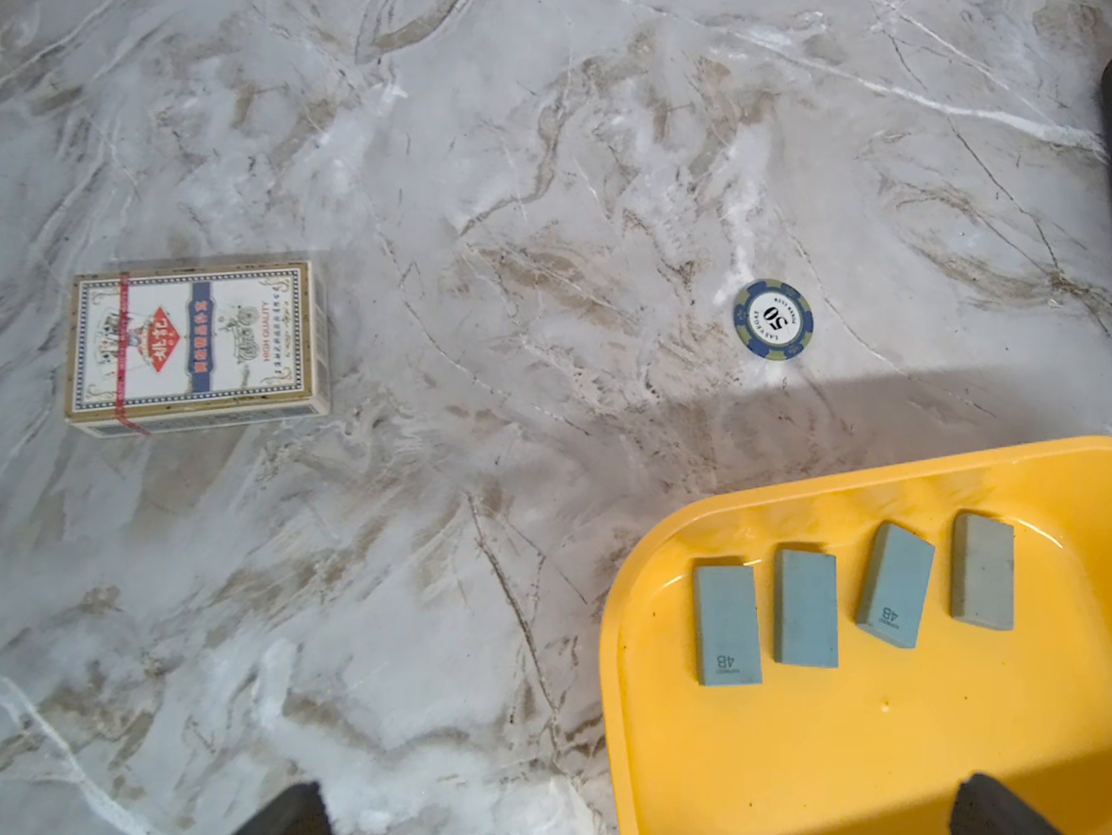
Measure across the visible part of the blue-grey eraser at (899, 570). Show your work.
Real size ≈ 4.5 cm
Endpoints: (883, 639), (909, 532)
Apparent size = √((909 - 883)² + (639 - 532)²) = 110 px
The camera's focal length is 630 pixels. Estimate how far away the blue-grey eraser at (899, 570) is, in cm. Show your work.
Depth = focal length × real size / apparent size = 630 × 4.5 / 110 = 25.8 cm
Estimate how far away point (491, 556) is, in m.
0.26
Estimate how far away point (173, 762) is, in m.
0.23
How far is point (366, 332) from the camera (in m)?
0.28
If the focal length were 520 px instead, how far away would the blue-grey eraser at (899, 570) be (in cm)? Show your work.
Depth = focal length × real size / apparent size = 520 × 4.5 / 110 = 21.3 cm
